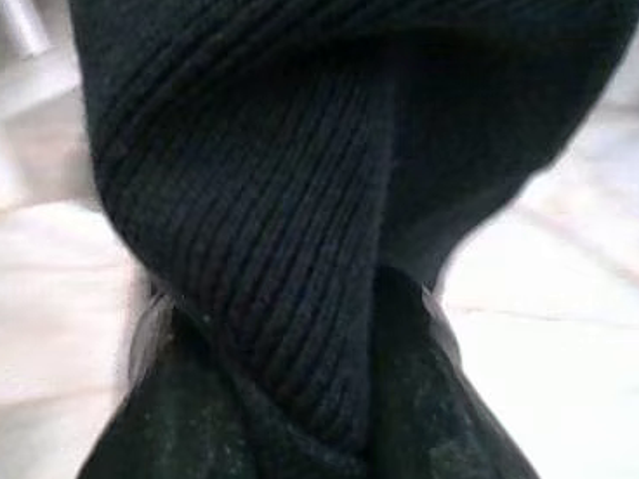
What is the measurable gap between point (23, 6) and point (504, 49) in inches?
44.01

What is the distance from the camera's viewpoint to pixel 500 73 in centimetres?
7.1

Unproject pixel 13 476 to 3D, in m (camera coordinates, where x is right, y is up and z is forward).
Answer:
(-0.338, -0.262, 0.727)

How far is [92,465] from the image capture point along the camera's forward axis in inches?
2.28

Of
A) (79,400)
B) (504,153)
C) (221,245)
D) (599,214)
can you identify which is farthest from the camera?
(599,214)

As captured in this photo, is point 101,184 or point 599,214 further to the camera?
point 599,214

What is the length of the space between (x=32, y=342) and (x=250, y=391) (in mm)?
831

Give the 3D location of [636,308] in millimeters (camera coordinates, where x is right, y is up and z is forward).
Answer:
(368, -81, 863)

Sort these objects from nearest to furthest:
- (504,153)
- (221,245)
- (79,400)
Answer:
(221,245) < (504,153) < (79,400)

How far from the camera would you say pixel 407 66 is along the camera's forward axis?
0.217 ft

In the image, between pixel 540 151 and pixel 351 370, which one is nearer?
pixel 351 370

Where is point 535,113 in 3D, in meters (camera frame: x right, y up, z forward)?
(0.022, 0.013, 0.077)

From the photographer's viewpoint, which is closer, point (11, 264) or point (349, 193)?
point (349, 193)

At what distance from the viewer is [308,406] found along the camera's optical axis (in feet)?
0.193

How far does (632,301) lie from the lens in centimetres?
86.8

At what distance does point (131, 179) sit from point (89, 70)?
0.013m

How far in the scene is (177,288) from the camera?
6.0cm

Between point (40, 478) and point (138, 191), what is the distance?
776 mm

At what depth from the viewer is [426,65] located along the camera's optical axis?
0.067 metres

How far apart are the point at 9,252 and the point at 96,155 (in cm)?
90.7

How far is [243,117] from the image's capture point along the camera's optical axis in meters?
0.059

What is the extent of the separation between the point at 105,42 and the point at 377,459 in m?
0.044

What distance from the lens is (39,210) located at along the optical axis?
0.921m
